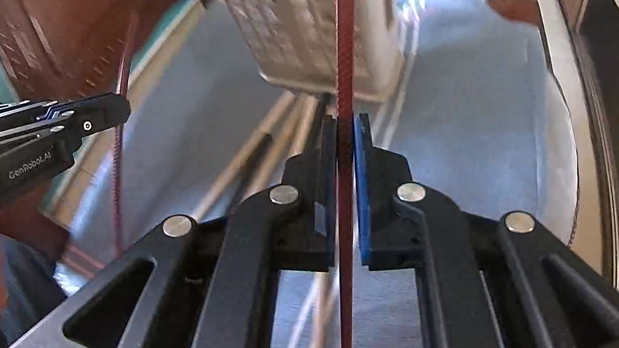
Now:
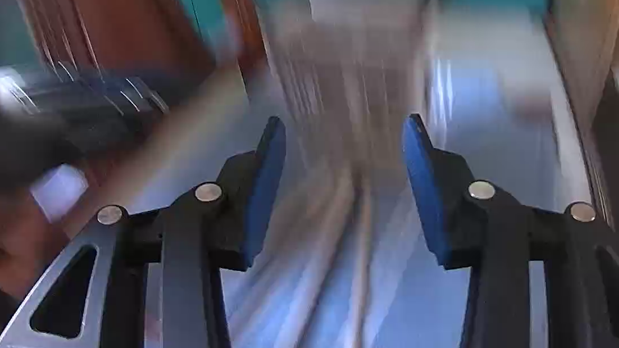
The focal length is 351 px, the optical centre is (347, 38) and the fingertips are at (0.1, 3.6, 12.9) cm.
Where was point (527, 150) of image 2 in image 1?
[514, 52]
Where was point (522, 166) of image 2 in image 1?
[510, 67]
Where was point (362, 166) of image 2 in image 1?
[325, 92]
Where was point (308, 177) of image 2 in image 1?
[273, 111]
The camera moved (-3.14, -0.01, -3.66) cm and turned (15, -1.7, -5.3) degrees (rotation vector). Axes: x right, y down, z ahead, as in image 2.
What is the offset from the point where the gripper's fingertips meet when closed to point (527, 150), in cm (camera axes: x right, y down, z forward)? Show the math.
Same point in image 1: (514, 52)
Lens distortion: too large to triangulate
Estimated depth ≈ 30.6 cm
Right of the camera ≈ 18.1 cm
Down from the camera ≈ 11.3 cm
Offset = (right, down, depth) - fingertips = (18.1, 11.3, 30.6) - (0.1, 3.6, 12.9) = (18.0, 7.7, 17.7) cm
Would closing now pinch that exact spot? no
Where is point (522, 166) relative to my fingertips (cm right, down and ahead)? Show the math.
Same point in image 1: (510, 67)
Lens distortion: too large to triangulate
Estimated depth ≈ 29.6 cm
Right of the camera ≈ 17.2 cm
Down from the camera ≈ 12.6 cm
Offset = (right, down, depth) - fingertips = (17.2, 12.6, 29.6) - (0.1, 3.6, 12.9) = (17.1, 9.0, 16.7) cm
Would closing now pinch that exact spot? no
